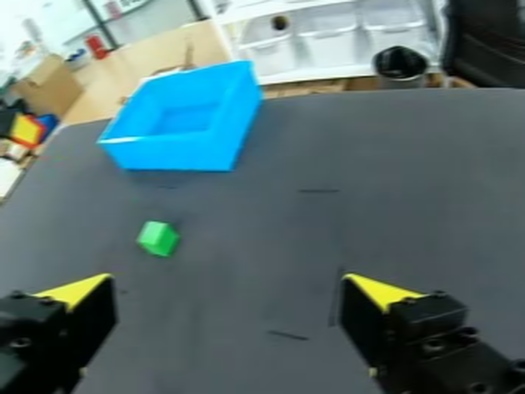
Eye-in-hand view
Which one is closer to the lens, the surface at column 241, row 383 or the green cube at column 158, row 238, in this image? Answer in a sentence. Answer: When the surface at column 241, row 383 and the green cube at column 158, row 238 are compared by distance to the camera, the closer is the surface at column 241, row 383.
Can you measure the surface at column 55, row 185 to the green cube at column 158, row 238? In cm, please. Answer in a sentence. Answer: As the crow flies, the surface at column 55, row 185 to the green cube at column 158, row 238 is 38.8 cm.
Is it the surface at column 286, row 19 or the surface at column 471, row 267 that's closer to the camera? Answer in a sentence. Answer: Comparing the surface at column 286, row 19 and the surface at column 471, row 267, the smaller distance from the camera belongs to the surface at column 471, row 267.
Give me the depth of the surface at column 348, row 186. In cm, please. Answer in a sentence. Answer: From the lens, the surface at column 348, row 186 is about 33.6 cm away.
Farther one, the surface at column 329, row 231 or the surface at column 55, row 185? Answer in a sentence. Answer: Given the surface at column 329, row 231 and the surface at column 55, row 185, the farther one from the lens is the surface at column 55, row 185.
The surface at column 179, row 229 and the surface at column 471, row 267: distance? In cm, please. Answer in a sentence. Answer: The Euclidean distance from the surface at column 179, row 229 to the surface at column 471, row 267 measures 32.6 cm.
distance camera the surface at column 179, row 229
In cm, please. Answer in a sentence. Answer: The camera is separated from the surface at column 179, row 229 by 38.0 cm.
